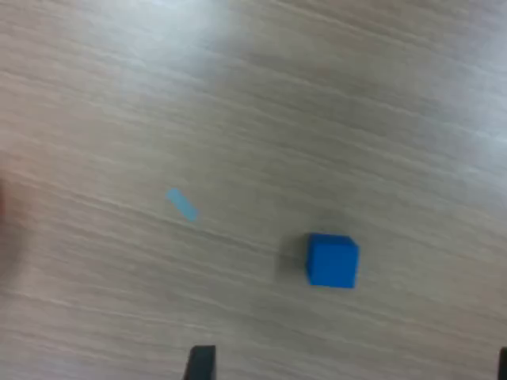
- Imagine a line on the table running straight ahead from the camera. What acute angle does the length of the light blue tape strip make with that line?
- 41 deg
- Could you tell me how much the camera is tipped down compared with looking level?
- 81 deg
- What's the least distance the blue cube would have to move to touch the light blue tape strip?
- 7.0 centimeters
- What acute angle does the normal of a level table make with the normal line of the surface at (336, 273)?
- 1 deg
